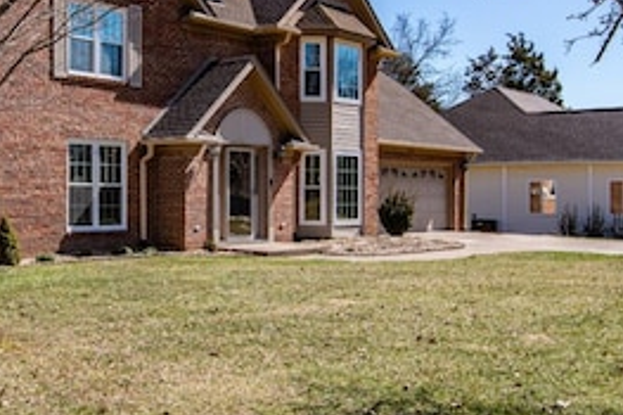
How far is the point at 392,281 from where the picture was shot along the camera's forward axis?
14331 millimetres

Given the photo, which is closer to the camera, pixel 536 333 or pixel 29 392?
pixel 29 392

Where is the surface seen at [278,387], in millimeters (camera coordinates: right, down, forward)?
(-295, 1457, 6839)

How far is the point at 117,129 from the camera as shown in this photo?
1752cm

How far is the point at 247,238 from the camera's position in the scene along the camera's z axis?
20389 millimetres

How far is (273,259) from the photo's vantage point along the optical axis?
1779cm

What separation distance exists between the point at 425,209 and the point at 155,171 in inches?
520

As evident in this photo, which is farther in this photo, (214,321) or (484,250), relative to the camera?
(484,250)

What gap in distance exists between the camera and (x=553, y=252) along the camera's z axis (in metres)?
21.5

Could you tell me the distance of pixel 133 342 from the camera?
27.6 ft

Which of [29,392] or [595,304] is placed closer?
[29,392]

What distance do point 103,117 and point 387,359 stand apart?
1101 cm

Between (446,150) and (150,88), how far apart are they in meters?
13.4

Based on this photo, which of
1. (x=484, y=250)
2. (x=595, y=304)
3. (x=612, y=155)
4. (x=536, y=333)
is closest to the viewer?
(x=536, y=333)

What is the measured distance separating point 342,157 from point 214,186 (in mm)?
4779

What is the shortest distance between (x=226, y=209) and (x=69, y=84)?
5.03 meters

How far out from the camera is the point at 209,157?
18.8 m

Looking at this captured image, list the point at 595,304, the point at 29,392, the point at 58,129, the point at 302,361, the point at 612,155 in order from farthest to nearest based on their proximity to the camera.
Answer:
the point at 612,155
the point at 58,129
the point at 595,304
the point at 302,361
the point at 29,392

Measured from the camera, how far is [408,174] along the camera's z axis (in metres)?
28.3

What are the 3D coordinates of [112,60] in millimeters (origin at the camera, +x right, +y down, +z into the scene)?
(-4374, -3223, 17598)

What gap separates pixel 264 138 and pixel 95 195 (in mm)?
4635

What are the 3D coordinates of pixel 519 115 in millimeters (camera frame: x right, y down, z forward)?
(8647, -3984, 36783)

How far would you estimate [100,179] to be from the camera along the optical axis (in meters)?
17.4
